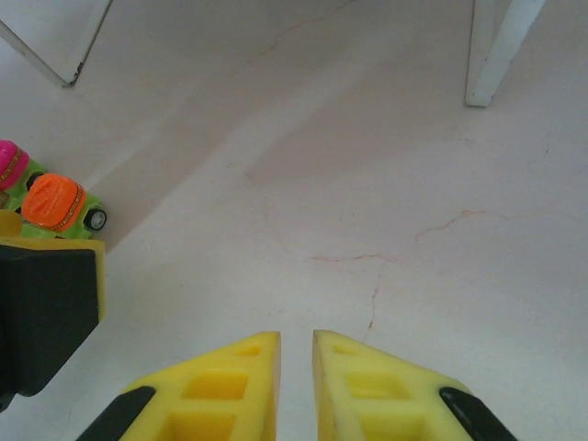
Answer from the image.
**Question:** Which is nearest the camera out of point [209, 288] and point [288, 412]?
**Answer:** Point [288, 412]

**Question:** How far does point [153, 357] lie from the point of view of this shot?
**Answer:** Around 19.1 cm

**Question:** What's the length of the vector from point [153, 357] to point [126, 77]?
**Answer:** Around 19.4 cm

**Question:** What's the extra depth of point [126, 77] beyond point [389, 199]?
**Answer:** Around 6.2 cm

